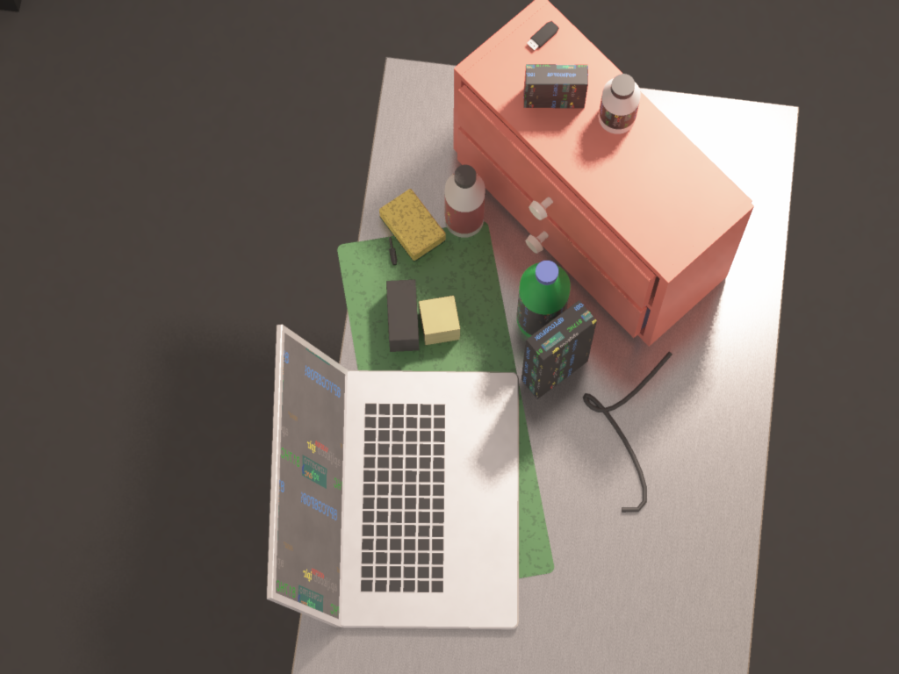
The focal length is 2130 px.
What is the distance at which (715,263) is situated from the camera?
2.87 meters

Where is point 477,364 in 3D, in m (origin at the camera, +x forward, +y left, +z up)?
(2.979, -0.039, -0.039)

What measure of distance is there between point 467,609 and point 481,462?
0.672 ft

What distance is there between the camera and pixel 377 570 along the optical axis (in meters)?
2.88

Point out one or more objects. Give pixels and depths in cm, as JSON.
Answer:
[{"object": "laptop", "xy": [393, 494], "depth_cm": 291.0}, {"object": "sponge", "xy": [412, 225], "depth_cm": 300.8}]

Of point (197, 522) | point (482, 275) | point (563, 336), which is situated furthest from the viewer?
point (197, 522)

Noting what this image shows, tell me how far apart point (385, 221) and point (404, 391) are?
0.823 feet

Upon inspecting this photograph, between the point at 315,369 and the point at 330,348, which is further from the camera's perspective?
the point at 330,348

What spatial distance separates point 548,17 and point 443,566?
0.75m

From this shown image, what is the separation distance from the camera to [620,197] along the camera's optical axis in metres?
2.76

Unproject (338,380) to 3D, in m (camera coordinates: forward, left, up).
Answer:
(2.928, 0.153, -0.060)

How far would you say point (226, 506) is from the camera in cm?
378.6

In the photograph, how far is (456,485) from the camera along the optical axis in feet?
9.56

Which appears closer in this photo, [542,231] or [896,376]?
[542,231]

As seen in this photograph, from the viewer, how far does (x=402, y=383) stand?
116.48 inches

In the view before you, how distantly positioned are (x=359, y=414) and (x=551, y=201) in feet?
1.33

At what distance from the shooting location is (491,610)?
286.4 centimetres

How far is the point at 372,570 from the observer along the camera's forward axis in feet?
9.45
